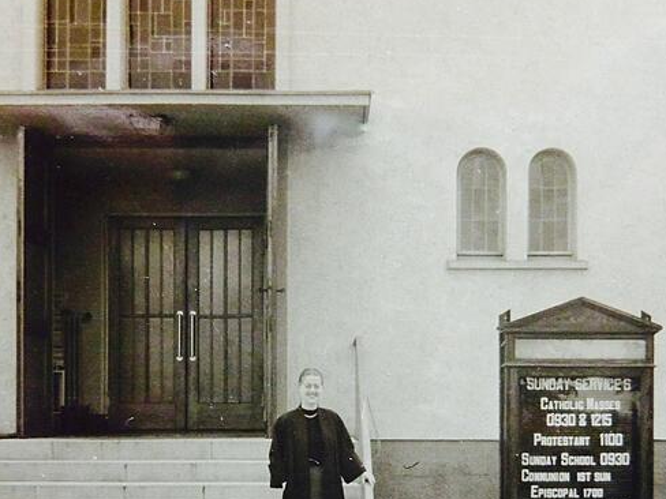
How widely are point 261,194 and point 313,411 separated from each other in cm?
442

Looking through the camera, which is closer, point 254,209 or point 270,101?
point 270,101

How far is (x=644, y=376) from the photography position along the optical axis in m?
7.85

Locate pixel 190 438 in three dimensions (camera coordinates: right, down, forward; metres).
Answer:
(-1.38, 1.83, 9.58)

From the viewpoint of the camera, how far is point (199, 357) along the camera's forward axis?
428 inches

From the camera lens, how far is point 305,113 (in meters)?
9.29

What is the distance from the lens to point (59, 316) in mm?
10658

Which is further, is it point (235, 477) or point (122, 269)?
point (122, 269)

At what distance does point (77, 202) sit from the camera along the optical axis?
10.9 m

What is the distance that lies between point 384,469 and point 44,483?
10.6 feet

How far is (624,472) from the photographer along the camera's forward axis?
7.80 m

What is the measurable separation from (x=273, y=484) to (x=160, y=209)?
479 centimetres

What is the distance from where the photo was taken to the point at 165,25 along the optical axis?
1020 cm

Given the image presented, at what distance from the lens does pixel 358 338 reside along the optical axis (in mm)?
9722

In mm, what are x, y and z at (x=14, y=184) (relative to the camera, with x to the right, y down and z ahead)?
(-3137, -637, 9823)

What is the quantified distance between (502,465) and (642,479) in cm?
109

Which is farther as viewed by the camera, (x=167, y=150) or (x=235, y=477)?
(x=167, y=150)

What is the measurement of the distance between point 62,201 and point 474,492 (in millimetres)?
5342

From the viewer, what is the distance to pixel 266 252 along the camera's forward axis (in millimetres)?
9820

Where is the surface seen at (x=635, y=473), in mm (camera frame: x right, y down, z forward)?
(2374, 1763, 7798)

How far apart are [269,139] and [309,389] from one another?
3201 mm
